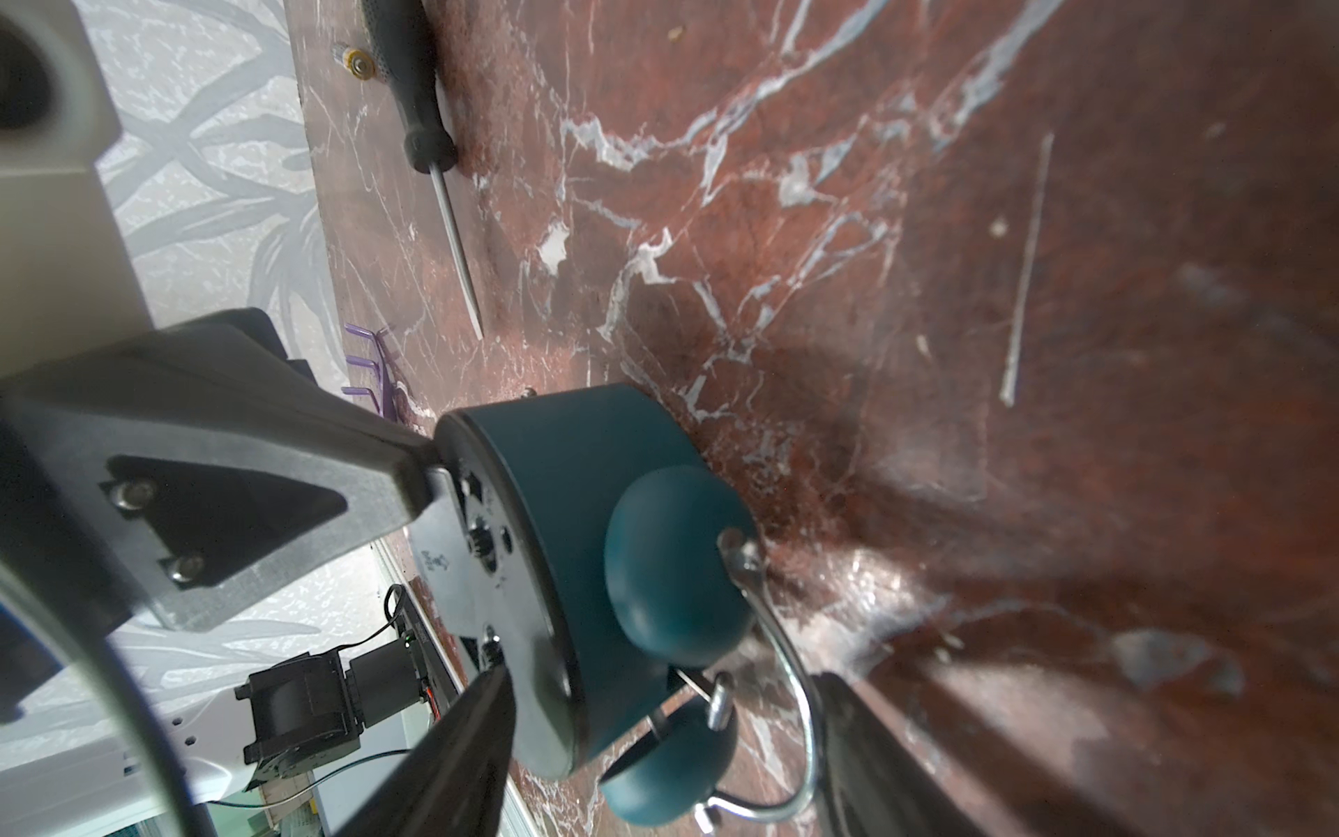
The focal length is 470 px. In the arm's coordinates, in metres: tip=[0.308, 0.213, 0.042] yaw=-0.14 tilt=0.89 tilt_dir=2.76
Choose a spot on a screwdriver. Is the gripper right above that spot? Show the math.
Screwdriver: pixel (433, 137)
Spot straight below the gripper: (657, 689)
Error right in the image ≈ -0.178 m
Error up in the image ≈ 0.128 m
Image right, in the arm's axes = (cos(yaw), sin(yaw)) = (cos(-0.14), sin(-0.14)) = (0.990, -0.140)
Image up, in the arm's axes = (-sin(yaw), cos(yaw)) = (0.140, 0.990)
Move = error right × image right + error up × image up = -0.178 × (0.990, -0.140) + 0.128 × (0.140, 0.990) = (-0.158, 0.152) m
Goal = tip + move = (0.308, 0.213) + (-0.158, 0.152) = (0.150, 0.365) m
Distance to move = √((-0.158)² + 0.152²) = 0.219 m
Lined up (within 0.02 m)? 0.219 ≥ 0.02, so no
